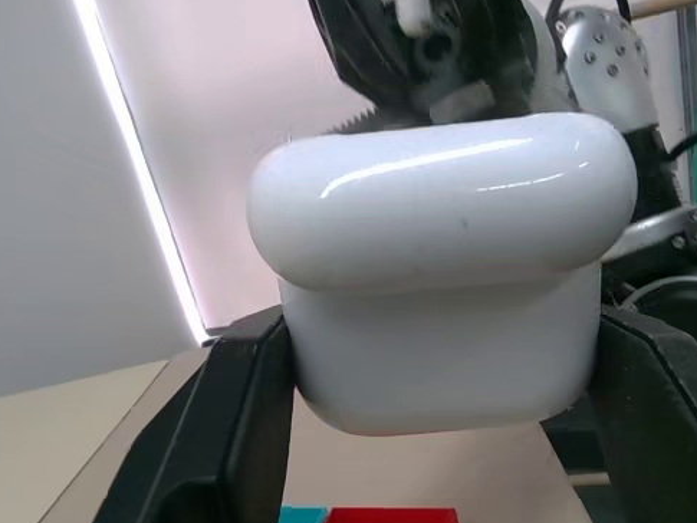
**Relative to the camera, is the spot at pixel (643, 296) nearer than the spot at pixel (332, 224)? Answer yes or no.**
No

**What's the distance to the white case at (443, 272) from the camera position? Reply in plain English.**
The depth of the white case at (443, 272) is 7.4 centimeters.

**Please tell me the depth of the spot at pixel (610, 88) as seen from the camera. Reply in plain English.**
The estimated depth of the spot at pixel (610, 88) from the camera is 26.1 centimeters.

